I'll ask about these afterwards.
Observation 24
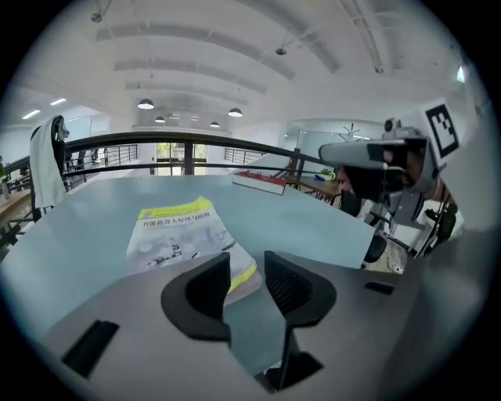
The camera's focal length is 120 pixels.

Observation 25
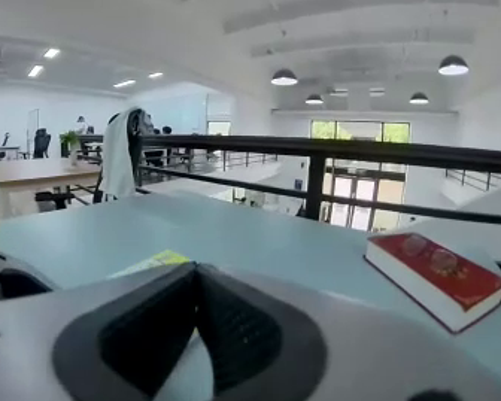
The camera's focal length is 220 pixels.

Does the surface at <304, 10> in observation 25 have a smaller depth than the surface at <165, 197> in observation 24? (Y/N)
N
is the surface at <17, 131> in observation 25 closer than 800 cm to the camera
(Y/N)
Y
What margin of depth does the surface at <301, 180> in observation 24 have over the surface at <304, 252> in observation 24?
approx. 97.9 cm
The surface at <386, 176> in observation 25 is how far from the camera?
approx. 608.2 cm
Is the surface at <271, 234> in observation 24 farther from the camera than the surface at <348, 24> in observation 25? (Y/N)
N
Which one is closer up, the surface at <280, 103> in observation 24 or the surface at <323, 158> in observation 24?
the surface at <323, 158> in observation 24
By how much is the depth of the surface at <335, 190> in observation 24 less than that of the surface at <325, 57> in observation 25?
398.6 cm
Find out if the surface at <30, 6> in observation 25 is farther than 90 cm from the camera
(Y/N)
Y
